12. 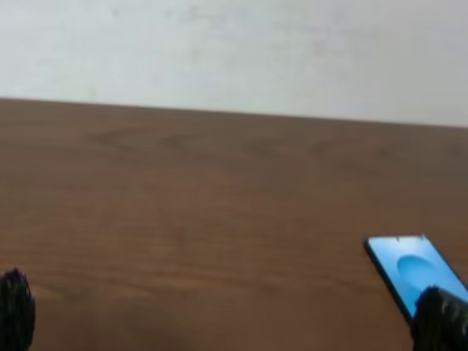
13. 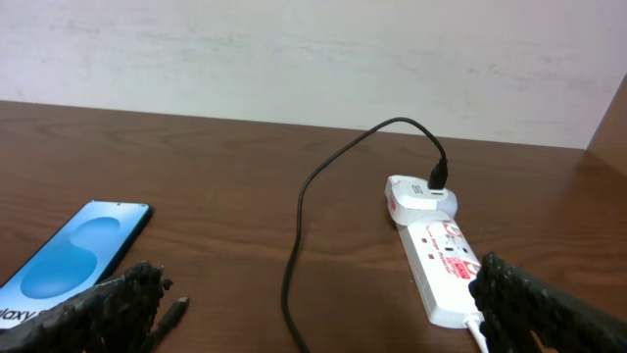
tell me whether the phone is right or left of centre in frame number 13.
left
